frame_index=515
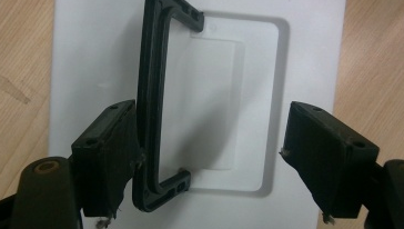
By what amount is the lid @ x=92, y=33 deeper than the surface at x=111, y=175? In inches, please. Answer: 3.0
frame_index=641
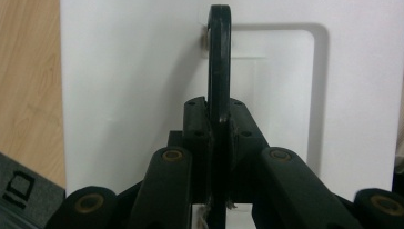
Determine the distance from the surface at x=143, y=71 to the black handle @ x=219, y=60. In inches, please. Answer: 3.7
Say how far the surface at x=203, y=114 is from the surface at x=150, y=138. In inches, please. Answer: 3.4
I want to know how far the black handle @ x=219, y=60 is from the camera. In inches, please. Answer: 3.4
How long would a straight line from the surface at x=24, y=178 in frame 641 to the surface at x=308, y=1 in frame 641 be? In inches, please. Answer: 58.7
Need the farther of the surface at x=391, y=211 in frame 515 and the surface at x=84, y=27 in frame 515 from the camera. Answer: surface at x=84, y=27 in frame 515
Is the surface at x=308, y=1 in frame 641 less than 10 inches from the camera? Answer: Yes.
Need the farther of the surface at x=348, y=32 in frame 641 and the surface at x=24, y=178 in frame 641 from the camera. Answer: surface at x=24, y=178 in frame 641
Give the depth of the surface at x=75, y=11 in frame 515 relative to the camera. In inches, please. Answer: 5.8
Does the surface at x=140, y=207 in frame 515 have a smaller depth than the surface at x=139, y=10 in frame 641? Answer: Yes.
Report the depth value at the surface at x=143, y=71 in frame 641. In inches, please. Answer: 6.5
